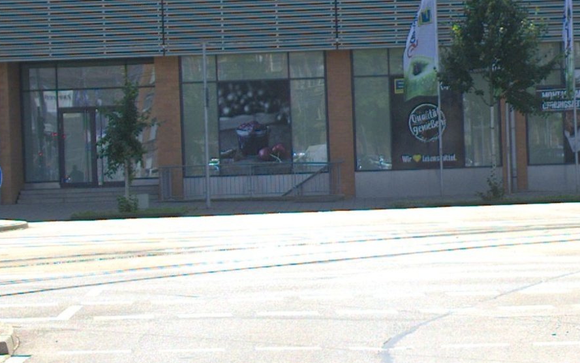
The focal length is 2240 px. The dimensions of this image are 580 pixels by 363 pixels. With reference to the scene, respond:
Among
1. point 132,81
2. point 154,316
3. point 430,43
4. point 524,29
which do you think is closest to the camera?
point 154,316

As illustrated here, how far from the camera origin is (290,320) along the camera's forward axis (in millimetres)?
18720

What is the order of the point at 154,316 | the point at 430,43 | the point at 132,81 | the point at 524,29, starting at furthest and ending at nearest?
1. the point at 132,81
2. the point at 430,43
3. the point at 524,29
4. the point at 154,316

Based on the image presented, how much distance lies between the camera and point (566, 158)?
2727 inches

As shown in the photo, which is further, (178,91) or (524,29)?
(178,91)

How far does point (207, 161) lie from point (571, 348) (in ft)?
177

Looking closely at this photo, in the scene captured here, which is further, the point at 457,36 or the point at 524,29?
the point at 457,36

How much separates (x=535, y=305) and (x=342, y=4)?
49452 millimetres

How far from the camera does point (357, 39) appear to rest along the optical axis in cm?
6907

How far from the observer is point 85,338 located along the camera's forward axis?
1748 cm

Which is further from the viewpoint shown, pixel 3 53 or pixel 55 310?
pixel 3 53

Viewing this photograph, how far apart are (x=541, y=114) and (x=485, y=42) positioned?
9622mm

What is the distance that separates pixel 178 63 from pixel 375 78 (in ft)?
20.2

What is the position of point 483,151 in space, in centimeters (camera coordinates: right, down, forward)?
(601, -93, 6938)

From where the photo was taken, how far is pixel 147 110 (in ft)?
198

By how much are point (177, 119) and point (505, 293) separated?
161 feet

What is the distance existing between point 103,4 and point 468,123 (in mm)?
11904

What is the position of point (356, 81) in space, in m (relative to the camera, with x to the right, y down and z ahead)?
(2.07, -3.09, 69.54)

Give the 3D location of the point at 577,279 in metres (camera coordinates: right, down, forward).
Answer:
(2.94, 0.99, 22.81)

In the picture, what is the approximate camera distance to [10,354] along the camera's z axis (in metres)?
16.1

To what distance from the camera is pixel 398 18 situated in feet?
226

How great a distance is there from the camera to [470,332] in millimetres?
17687

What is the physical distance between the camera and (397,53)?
228 feet
